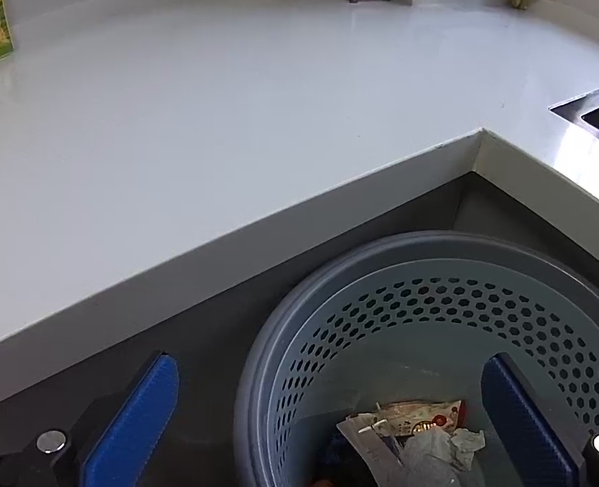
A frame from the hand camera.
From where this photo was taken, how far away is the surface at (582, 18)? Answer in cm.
58.1
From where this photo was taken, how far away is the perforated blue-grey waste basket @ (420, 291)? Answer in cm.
31.2
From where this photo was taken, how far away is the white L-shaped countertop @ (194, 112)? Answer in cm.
28.2
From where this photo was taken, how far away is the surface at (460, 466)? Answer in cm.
37.4
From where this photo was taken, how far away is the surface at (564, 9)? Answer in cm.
60.2
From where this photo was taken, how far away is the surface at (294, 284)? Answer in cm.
26.5
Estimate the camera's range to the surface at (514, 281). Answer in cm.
28.6
